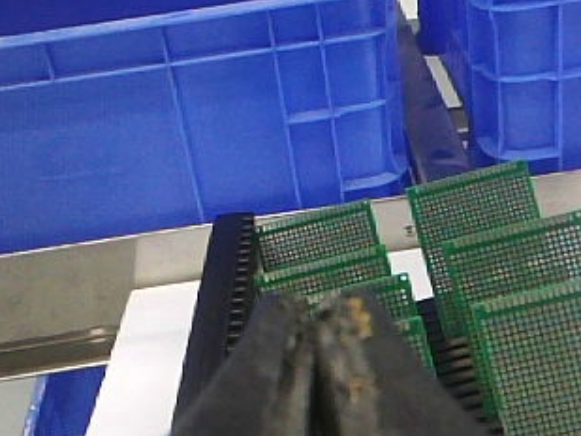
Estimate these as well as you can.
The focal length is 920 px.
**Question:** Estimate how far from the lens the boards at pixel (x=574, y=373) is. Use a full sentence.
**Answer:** The estimated depth of the boards at pixel (x=574, y=373) from the camera is 33.4 cm.

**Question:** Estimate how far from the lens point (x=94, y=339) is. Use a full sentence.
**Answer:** The estimated depth of point (x=94, y=339) from the camera is 65.2 cm.

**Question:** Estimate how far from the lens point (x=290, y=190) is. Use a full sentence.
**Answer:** The estimated depth of point (x=290, y=190) from the camera is 60.3 cm.

